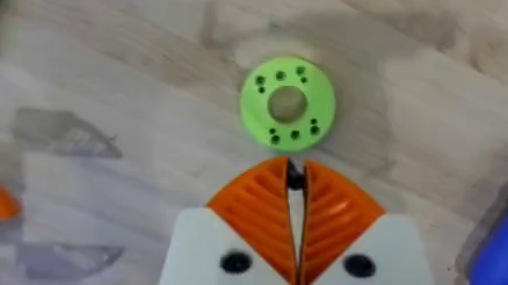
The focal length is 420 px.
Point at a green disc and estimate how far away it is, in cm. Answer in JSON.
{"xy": [287, 96], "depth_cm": 41.2}
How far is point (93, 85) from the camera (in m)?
0.406
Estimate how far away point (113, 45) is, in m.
0.396
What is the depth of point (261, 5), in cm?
39.1
